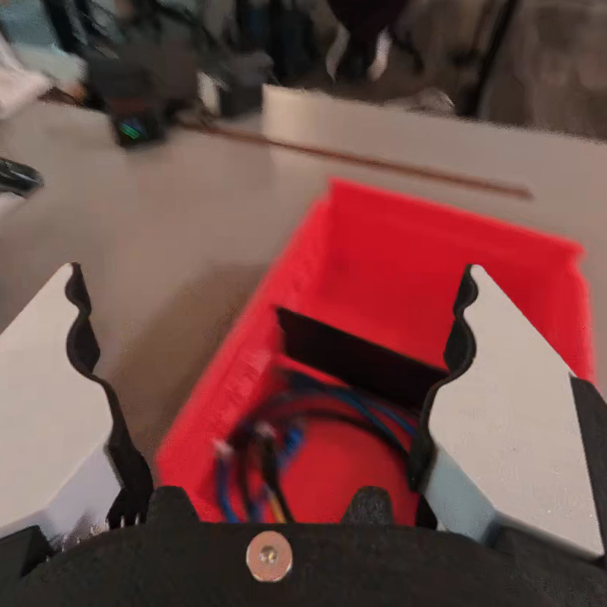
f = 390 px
[request] Please compute the straight-line distance between point (181, 24) and point (1, 101). Use cm. No need to be exact.
[reply] around 239 cm
[request] Please compute the straight-line distance between point (524, 301) and point (12, 391). Use cm. No need to be exact.
[reply] around 40 cm
[request] Please compute the straight-line distance between point (315, 393) and point (213, 408). Use cm. No need to be exact.
[reply] around 11 cm
[request] Find the depth of point (315, 393). Use cm. No need to be exact.
[reply] around 33 cm
[request] Now determine: point (1, 101) or point (181, 24), which is farther from the camera?
[reply] point (181, 24)
[request] Point (213, 408) — depth? Use cm. No need to be exact.
[reply] around 25 cm
